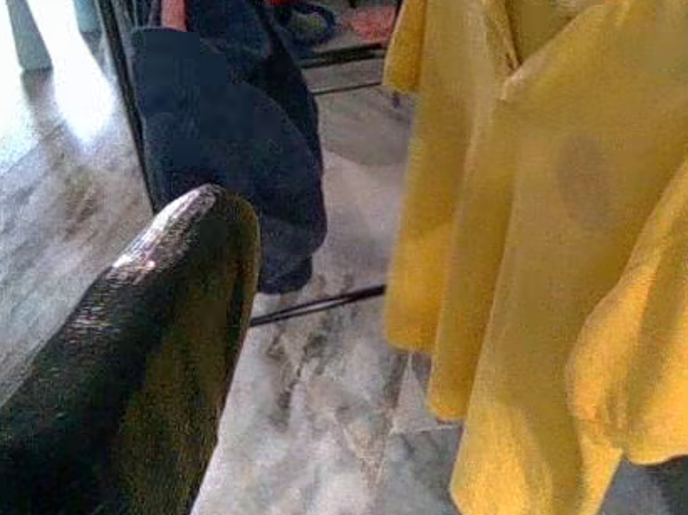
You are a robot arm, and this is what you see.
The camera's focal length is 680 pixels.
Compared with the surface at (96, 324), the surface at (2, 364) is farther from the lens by 0.995 m.
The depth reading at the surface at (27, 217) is 1.303 m.
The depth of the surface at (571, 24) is 0.341 m.
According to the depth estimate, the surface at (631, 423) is 0.332 m from the camera.
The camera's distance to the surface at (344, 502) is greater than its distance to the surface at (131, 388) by 0.804 m.
